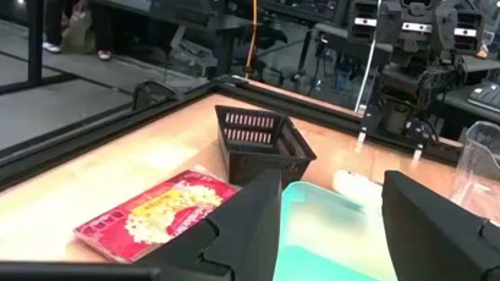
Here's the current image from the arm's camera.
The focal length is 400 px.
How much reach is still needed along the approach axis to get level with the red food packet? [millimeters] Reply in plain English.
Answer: About 206 millimeters.
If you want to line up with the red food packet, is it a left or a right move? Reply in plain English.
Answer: Looks like left.
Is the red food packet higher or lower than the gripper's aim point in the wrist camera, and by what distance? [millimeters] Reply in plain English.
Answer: 162 millimeters down relative to the gripper axis.
